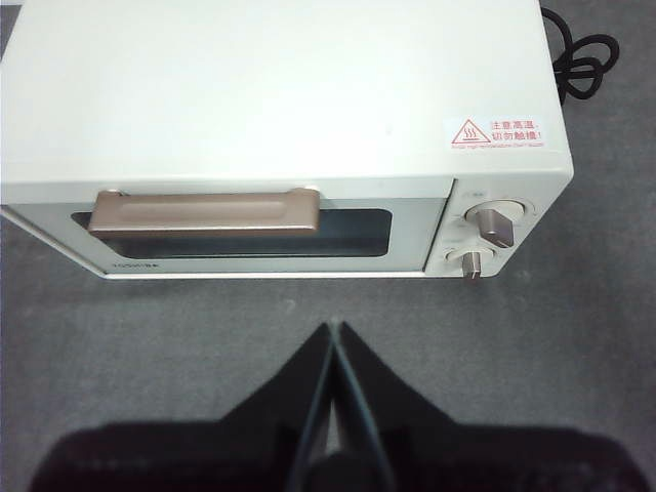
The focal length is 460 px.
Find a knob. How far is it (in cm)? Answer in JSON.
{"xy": [495, 217], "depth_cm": 29.3}
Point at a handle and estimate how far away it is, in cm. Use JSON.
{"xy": [249, 214], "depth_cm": 26.6}
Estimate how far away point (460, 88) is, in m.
0.272
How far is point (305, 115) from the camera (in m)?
0.270
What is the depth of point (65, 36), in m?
0.299
